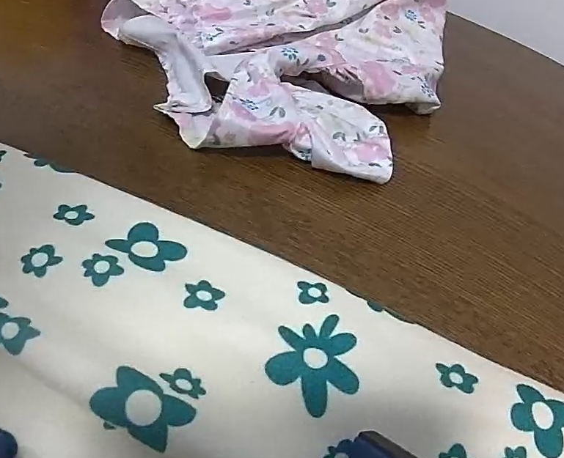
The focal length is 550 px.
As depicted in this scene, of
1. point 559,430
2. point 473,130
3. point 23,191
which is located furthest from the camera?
point 473,130

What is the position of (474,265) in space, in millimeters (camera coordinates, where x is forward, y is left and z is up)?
(245, -90, -15)

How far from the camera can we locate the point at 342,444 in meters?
0.145

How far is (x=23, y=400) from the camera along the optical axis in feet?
0.446

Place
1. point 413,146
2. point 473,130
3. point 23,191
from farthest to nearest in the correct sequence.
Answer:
point 473,130 > point 413,146 > point 23,191

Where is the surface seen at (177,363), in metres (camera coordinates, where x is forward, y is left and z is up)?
(0.153, 0.030, -0.039)

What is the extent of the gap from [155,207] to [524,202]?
20.9 centimetres

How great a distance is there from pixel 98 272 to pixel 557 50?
22.83 inches

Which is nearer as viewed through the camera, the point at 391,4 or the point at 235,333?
the point at 235,333

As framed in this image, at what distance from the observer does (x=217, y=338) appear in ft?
0.528

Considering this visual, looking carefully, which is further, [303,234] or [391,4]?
[391,4]

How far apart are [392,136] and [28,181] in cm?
20.4

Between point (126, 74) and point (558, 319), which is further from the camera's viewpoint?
point (126, 74)

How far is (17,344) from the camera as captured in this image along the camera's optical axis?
0.139 metres

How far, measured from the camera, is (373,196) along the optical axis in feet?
0.881

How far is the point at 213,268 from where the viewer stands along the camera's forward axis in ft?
0.623

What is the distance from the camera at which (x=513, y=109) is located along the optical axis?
39.8cm

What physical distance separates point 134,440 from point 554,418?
13.7 centimetres

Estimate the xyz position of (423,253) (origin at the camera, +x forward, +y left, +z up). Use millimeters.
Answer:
(244, -64, -10)

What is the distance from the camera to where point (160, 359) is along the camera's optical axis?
0.498 feet

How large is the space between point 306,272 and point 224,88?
0.441 feet

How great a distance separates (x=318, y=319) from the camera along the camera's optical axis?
0.178 meters

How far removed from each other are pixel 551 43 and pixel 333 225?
0.472 meters
